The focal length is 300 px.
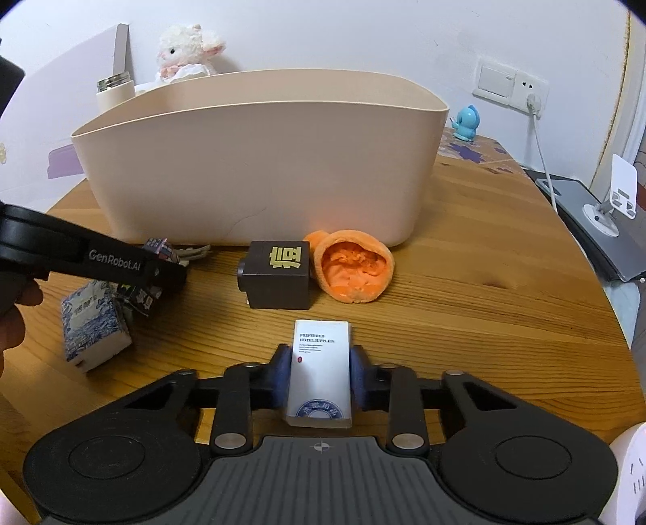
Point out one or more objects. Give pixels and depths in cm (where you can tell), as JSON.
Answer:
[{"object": "blue-and-white patterned packet", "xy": [94, 327], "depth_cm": 15.2}, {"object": "wooden table", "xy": [464, 291], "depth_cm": 21.2}, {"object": "phone stand", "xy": [617, 194]}, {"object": "gold character", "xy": [285, 256], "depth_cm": 18.6}, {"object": "blue figurine", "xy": [466, 122], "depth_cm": 45.4}]

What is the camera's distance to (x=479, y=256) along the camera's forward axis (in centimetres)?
24.1

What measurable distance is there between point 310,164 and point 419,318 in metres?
0.121

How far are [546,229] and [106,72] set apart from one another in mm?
905

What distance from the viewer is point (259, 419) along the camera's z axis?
5.20 inches

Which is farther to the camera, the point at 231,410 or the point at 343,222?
the point at 343,222

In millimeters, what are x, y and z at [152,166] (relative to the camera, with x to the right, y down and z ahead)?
(-113, -79, 170)

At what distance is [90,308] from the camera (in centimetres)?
16.2

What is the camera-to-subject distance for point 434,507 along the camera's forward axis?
0.038 metres

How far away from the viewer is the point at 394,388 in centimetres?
8.3

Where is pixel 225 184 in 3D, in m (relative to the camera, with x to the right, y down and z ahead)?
(-0.062, -0.065, 0.183)

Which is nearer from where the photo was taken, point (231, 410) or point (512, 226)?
point (231, 410)

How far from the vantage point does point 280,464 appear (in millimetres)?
51

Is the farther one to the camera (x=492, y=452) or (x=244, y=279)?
(x=244, y=279)

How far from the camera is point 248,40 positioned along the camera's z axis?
46.1 centimetres

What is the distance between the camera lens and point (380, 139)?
15.8cm

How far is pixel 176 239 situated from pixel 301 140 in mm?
133

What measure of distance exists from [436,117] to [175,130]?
0.157 meters
